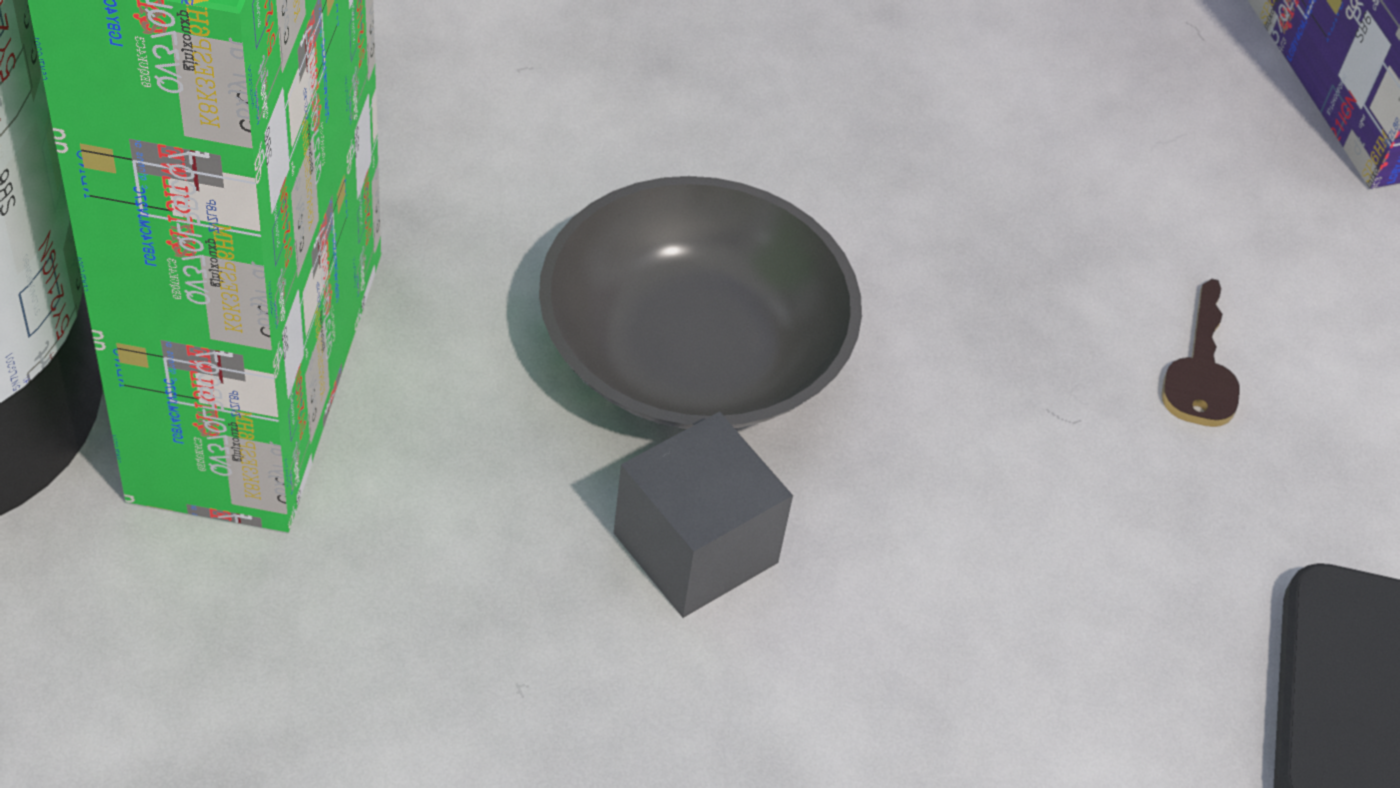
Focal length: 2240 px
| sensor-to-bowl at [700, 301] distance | 23.3 inches. |
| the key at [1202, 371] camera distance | 23.4 inches. |
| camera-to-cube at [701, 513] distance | 20.5 inches. |
